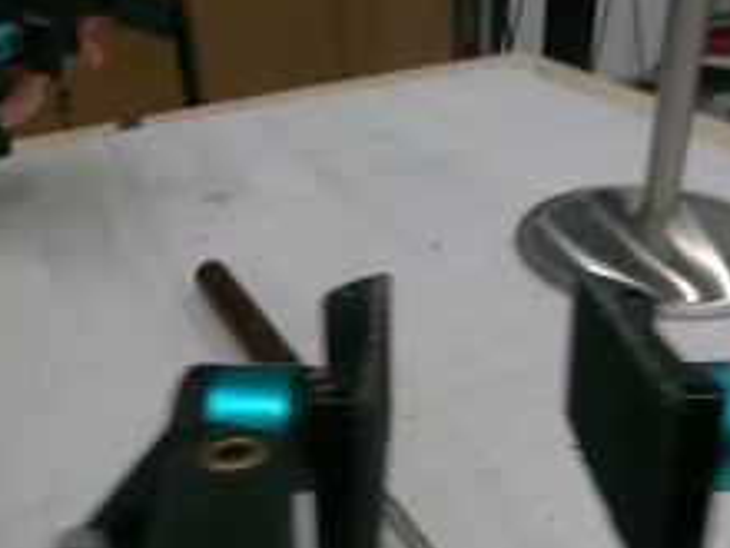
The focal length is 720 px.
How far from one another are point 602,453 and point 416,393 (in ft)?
0.656

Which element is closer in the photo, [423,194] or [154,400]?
[154,400]

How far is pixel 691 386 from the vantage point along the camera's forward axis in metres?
0.074

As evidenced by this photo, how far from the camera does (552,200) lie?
0.437 metres

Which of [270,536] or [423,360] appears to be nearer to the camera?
[270,536]

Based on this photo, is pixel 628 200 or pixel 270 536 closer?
pixel 270 536

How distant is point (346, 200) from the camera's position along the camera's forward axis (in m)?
0.462

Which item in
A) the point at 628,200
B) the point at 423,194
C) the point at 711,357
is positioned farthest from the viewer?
the point at 423,194

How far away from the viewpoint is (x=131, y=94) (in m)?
1.908

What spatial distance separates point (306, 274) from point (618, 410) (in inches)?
11.90

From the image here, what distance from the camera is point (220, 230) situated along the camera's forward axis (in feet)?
1.426

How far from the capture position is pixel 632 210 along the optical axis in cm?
40.5

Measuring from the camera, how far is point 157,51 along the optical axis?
6.190 feet

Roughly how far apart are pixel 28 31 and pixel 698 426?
1.189 feet

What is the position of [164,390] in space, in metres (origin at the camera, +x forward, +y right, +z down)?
(0.305, -0.084, 0.049)

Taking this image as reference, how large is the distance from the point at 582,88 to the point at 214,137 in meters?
0.340

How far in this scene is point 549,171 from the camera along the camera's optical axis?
0.486 metres

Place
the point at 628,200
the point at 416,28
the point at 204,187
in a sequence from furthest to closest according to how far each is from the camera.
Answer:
the point at 416,28 > the point at 204,187 > the point at 628,200

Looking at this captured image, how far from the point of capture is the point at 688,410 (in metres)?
0.073

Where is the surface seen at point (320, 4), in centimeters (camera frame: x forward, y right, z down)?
(191.7, -11.4, -69.7)

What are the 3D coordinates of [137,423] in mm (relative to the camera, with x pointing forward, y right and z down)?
(288, -89, 59)

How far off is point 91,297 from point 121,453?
12.7 centimetres

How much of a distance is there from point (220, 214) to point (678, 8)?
0.278 meters
